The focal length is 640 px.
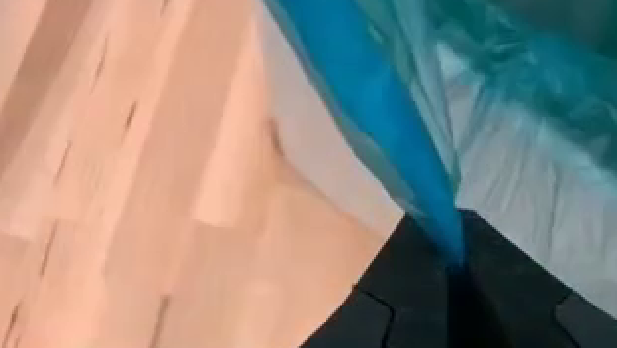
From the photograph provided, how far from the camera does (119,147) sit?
424mm

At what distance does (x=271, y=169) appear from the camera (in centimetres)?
42.5

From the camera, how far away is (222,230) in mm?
415

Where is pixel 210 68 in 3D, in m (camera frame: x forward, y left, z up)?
(0.438, 0.064, 0.071)

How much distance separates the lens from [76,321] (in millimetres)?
400

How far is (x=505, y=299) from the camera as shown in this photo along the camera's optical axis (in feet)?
0.236

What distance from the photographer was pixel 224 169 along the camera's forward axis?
1.390 ft

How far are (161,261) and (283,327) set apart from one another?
0.085m

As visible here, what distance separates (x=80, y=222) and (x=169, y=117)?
0.272 ft

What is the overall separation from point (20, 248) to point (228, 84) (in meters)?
0.158

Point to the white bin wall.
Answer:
(317,137)

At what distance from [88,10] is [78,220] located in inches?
5.54

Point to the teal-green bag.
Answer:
(588, 66)

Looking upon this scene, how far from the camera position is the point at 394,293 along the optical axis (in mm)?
74

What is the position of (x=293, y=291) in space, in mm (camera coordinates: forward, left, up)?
(409, 8, -73)

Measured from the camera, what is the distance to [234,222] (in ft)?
1.367
